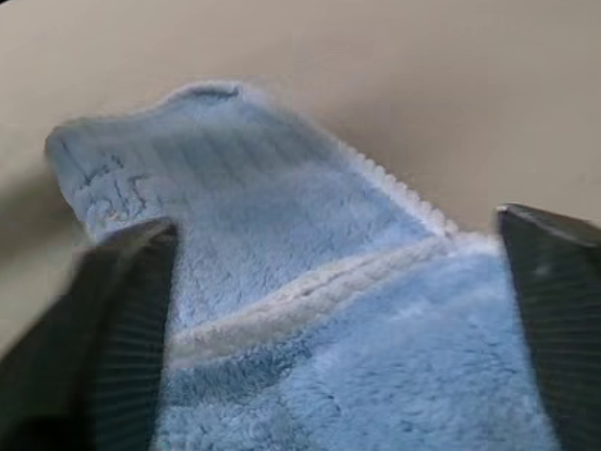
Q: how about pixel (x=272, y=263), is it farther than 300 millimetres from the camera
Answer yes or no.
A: No
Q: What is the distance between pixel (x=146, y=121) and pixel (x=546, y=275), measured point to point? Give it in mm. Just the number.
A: 240
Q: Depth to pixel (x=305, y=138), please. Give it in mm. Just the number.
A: 255
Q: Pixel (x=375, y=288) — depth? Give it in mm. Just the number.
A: 169
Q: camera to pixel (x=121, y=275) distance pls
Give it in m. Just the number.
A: 0.076
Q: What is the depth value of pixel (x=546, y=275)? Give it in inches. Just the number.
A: 3.5
